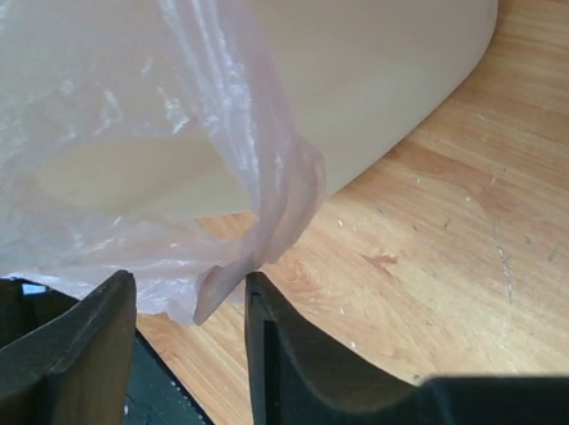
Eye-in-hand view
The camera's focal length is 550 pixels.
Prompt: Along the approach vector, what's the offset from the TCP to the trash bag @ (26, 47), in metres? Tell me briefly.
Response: 0.041m forward.

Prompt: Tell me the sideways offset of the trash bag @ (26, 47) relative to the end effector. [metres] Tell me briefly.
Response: 0.042m to the left, roughly.

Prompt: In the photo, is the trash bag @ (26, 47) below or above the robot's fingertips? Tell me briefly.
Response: In the photo, the trash bag @ (26, 47) is above the robot's fingertips.

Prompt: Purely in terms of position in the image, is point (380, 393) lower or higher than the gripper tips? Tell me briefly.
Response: In the image, point (380, 393) appears lower than the gripper tips.

